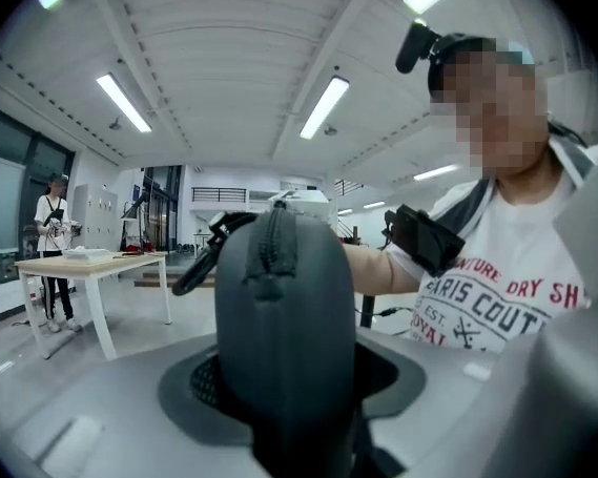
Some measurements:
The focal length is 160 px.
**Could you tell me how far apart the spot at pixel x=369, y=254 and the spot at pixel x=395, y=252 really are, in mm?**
Roughly 65 millimeters.

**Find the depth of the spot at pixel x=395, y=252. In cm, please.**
Estimated at 32.1 centimeters.

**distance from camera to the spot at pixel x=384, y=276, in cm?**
Looks like 30.5 centimeters.

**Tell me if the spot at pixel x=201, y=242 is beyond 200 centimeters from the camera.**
yes

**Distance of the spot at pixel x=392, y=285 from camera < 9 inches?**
no

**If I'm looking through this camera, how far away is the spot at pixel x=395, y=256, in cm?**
Somewhere near 31.7 centimeters.

